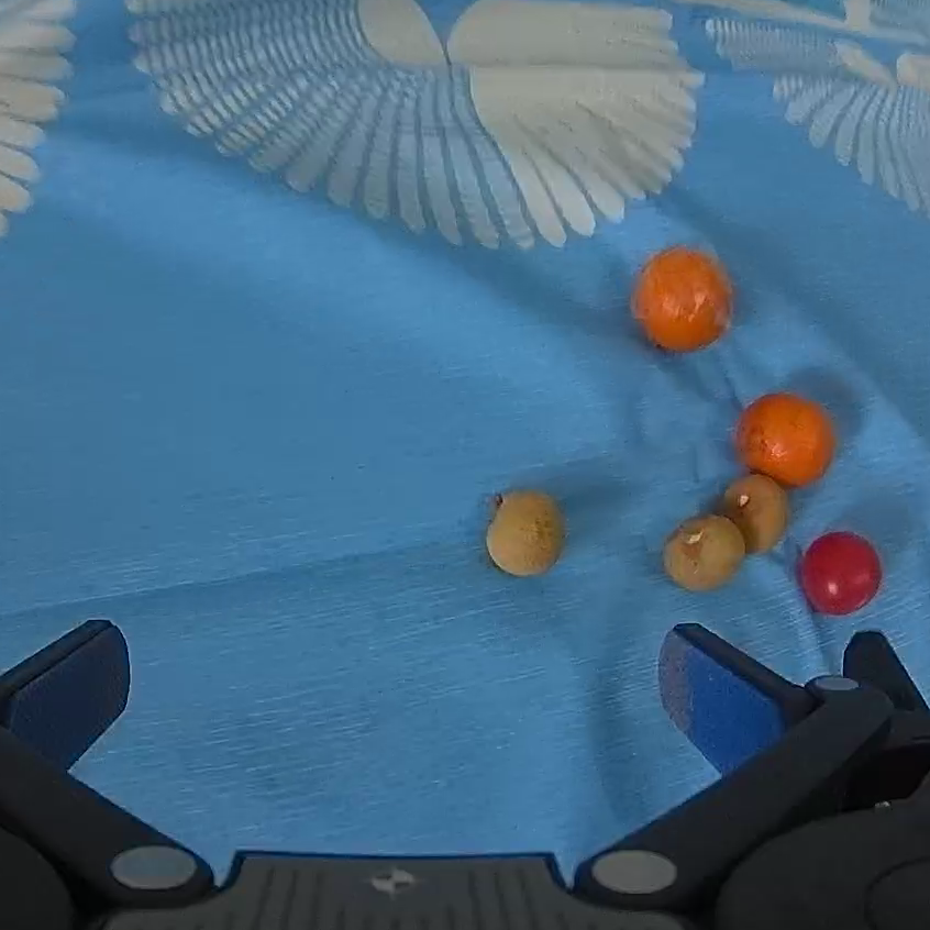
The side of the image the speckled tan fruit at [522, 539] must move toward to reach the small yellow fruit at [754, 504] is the right.
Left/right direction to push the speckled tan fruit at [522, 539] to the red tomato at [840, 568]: right.
